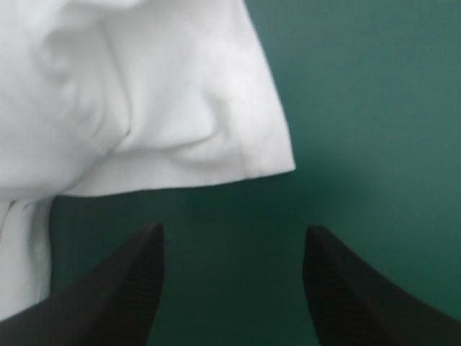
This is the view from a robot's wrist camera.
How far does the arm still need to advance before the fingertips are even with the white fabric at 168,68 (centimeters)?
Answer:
4.6 cm
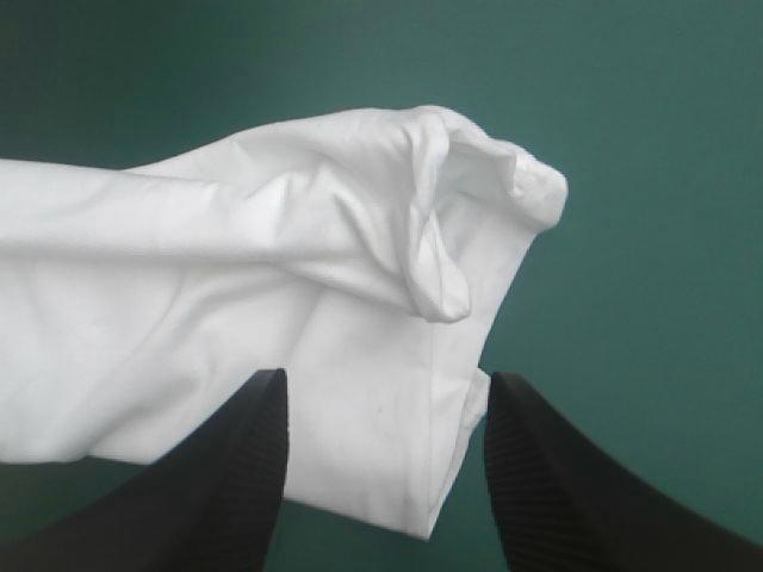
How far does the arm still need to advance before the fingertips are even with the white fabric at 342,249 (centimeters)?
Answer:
10.3 cm
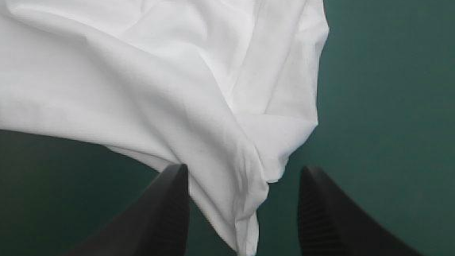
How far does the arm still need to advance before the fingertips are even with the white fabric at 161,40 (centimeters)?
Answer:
21.9 cm
